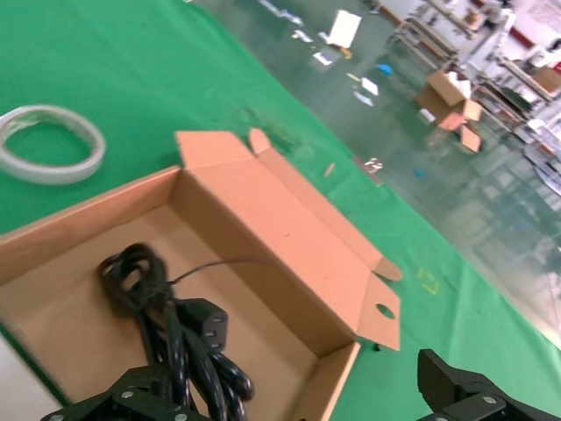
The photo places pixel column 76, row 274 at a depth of 27.5 centimetres.
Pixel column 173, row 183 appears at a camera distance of 35.0 centimetres.
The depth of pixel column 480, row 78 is 565.6 centimetres.
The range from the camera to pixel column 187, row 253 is 34.3 centimetres.
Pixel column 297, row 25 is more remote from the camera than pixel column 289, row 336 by 334.4 centimetres.
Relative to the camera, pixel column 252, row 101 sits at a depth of 60.2 centimetres.
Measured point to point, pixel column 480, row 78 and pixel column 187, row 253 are 670.2 centimetres apart.
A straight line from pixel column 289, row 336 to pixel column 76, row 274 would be 20.1 centimetres long.
